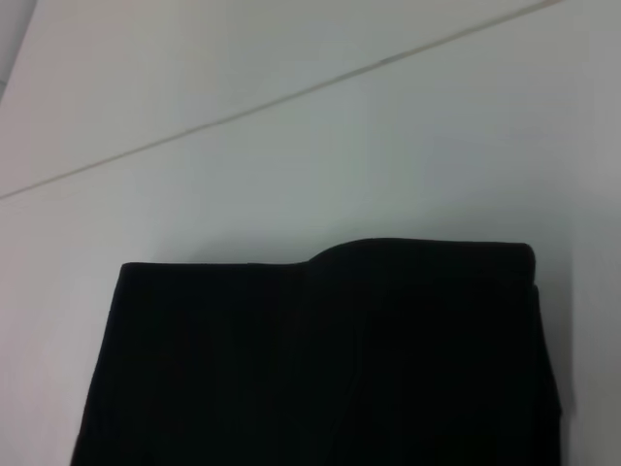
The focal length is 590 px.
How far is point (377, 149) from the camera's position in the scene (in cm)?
32.3

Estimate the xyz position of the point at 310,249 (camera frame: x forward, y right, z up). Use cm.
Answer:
(32.6, -0.3, -0.8)

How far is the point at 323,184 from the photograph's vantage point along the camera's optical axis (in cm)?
33.9

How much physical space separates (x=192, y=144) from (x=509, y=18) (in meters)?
0.242

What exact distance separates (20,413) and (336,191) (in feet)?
1.015

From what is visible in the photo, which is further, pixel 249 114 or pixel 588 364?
pixel 249 114

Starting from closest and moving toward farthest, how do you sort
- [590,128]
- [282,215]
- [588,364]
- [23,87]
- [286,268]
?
[588,364]
[590,128]
[286,268]
[282,215]
[23,87]

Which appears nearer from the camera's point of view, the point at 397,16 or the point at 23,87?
the point at 397,16

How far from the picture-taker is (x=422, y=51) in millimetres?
330

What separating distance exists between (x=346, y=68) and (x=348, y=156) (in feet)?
0.217

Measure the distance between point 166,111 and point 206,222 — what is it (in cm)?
13.9

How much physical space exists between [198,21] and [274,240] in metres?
0.259

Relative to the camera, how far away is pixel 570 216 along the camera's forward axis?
0.797ft

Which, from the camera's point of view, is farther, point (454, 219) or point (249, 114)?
point (249, 114)

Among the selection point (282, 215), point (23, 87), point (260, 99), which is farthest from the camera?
point (23, 87)

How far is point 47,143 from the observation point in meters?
0.616

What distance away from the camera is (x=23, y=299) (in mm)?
516

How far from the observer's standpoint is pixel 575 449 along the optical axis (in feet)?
0.690

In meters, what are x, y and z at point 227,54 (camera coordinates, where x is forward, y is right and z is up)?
(0.459, -0.069, 0.140)

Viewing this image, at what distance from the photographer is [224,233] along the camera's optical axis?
0.380 metres

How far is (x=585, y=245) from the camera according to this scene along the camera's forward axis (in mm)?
235

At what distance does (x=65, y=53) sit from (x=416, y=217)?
1.808 feet

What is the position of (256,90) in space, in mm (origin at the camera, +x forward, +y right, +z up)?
(418, -42, 102)
